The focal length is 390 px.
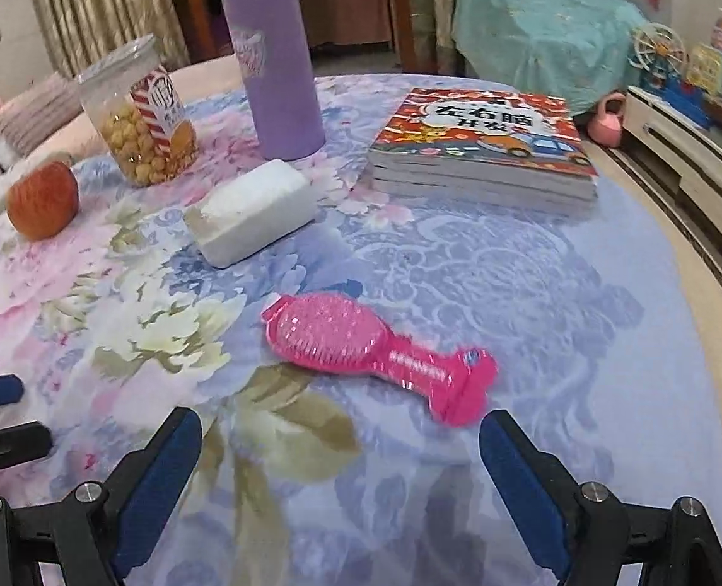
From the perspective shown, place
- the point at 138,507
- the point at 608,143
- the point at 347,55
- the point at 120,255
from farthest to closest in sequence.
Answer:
the point at 347,55, the point at 608,143, the point at 120,255, the point at 138,507

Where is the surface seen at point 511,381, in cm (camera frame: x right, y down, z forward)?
(6.1, 3.5, 14.6)

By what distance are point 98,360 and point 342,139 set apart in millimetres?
276

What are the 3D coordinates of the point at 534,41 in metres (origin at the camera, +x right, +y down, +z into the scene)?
(0.711, -1.010, 1.207)

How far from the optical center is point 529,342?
0.159m

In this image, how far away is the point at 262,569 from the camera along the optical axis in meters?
0.103

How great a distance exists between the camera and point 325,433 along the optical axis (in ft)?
0.458

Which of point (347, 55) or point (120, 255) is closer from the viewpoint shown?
point (120, 255)

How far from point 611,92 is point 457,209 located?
5.471 ft

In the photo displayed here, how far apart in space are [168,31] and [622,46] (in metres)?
2.555

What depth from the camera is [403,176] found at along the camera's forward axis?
0.841 feet

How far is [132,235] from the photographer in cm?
27.4

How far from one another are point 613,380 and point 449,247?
0.382 ft

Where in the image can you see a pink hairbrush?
[380,356]

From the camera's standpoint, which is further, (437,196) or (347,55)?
(347,55)

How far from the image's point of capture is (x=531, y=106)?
309 millimetres

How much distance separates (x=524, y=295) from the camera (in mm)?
181

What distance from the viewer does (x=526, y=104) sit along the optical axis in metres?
0.313
